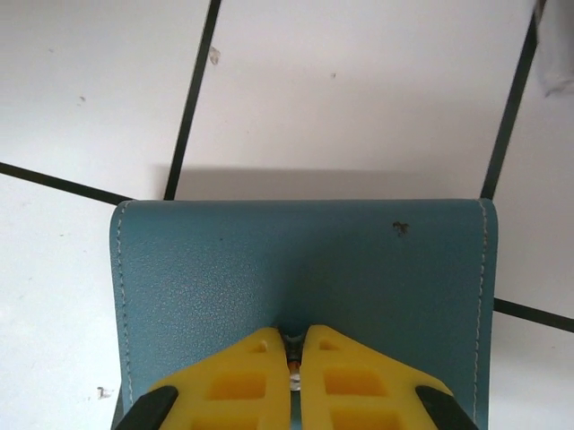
What's the distance to pixel column 221, row 230 from the camera position? Tell me briefly.
I'd estimate 9.7 cm.
Tell me how far it is between pixel column 206, row 54 and the card holder at pixel column 296, row 260. Tell me briefly.
They're about 7.7 cm apart.
Measure pixel column 130, row 27 to pixel column 479, row 286, straight line. Tell me briefly.
About 13.8 cm.
Would you say pixel column 559, row 298 sits under 8.4 cm away from the camera? Return a boolean.
false
Check whether the distance from the camera to the card holder at pixel column 296, row 260 exceeds 7 cm. Return a boolean.
true
Let me know the depth of pixel column 206, row 54. Tell me briefly.
The camera is 11.9 cm from pixel column 206, row 54.
Which has the lower depth value, pixel column 130, row 27 or pixel column 479, row 286? Tell me briefly.
Pixel column 479, row 286 is closer.
